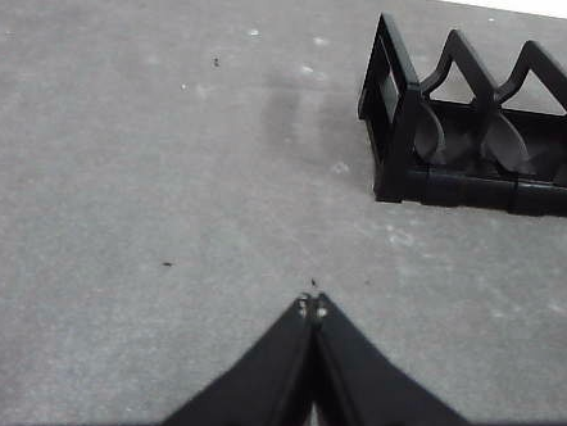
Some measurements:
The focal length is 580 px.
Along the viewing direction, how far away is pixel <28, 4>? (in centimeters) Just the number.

52

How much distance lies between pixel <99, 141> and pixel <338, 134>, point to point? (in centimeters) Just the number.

16

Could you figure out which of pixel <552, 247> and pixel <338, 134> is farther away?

pixel <338, 134>

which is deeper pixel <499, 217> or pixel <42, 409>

pixel <499, 217>

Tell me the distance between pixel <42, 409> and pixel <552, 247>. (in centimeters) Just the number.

28

